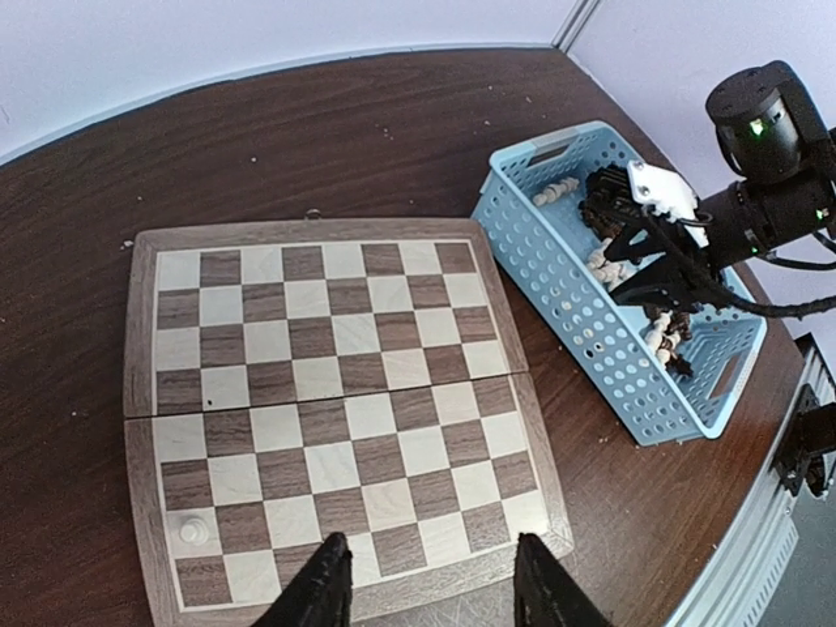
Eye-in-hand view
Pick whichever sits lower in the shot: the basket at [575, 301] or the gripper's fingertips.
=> the gripper's fingertips
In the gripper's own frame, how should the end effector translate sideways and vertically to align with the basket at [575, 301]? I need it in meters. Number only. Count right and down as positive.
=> (0.113, 0.036)
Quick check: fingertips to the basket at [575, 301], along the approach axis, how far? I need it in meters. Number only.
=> 0.258
